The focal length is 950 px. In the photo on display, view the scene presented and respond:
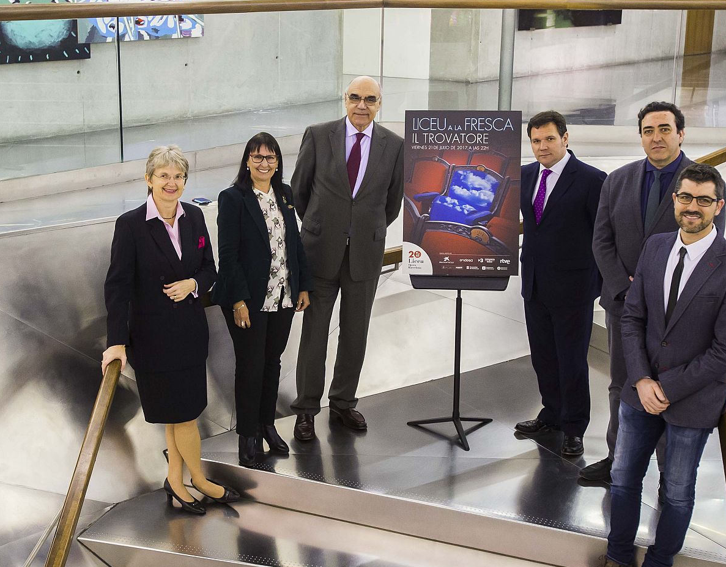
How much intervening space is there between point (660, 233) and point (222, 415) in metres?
2.74

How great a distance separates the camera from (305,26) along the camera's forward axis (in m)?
5.73

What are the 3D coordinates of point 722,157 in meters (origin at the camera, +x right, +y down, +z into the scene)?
(2.10, -0.74, 5.49)

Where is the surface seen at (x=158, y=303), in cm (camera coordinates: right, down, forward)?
(-90, 9, 419)

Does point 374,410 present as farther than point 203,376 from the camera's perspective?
Yes

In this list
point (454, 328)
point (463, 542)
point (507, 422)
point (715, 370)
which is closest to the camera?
point (715, 370)

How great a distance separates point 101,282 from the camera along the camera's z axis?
197 inches

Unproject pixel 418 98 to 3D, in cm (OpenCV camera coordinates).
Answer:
(38, -128, 654)

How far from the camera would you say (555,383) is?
16.0 ft

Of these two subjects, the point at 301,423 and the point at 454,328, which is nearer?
the point at 301,423

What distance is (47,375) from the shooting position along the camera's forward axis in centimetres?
478

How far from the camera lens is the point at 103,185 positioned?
510 centimetres

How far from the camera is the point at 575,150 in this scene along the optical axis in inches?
271

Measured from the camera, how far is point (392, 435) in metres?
5.09

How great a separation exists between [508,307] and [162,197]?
291 cm

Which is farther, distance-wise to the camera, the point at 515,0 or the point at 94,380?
the point at 515,0

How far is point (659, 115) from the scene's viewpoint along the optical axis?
3915 mm

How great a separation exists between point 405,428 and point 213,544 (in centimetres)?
127

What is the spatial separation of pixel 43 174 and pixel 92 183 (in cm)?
26

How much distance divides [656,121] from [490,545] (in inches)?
78.9

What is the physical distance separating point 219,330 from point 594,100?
11.3ft

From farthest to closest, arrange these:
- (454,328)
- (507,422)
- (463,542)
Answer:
(454,328), (507,422), (463,542)

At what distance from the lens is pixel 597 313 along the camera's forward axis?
6.48m
